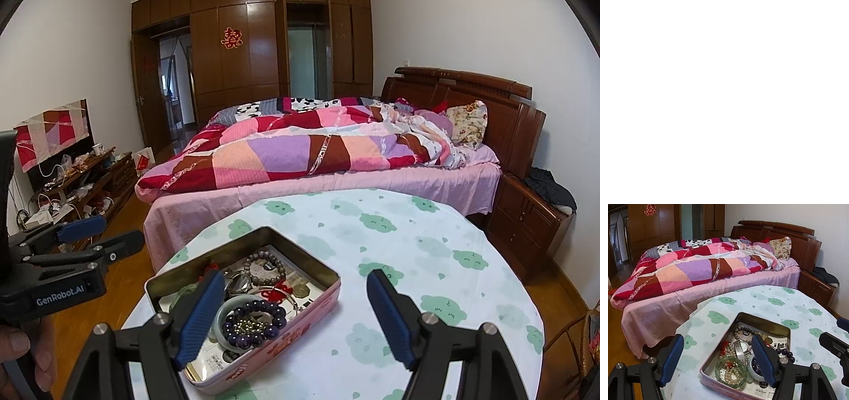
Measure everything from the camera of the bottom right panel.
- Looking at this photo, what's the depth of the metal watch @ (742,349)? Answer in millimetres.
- 255 mm.
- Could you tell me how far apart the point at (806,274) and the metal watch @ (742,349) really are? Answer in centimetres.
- 149.5 cm.
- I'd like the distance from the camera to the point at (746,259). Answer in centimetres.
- 112.6 cm.
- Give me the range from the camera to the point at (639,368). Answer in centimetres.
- 5.5 cm.
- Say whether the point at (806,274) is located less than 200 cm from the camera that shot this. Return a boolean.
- True
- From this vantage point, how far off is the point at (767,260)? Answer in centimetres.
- 119.8 cm.
